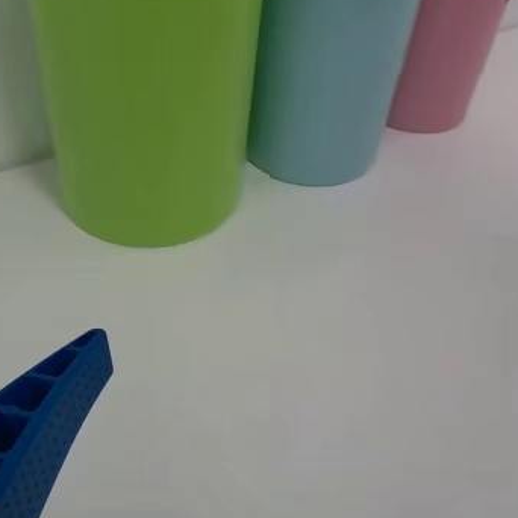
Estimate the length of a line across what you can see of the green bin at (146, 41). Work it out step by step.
Actual span ≈ 13.9 cm
Opposite edges: (43, 70), (252, 70)
Apparent span = 252 - 43 = 209 px
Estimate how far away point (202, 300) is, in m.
0.434
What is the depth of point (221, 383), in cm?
38.0
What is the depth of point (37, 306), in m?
0.407
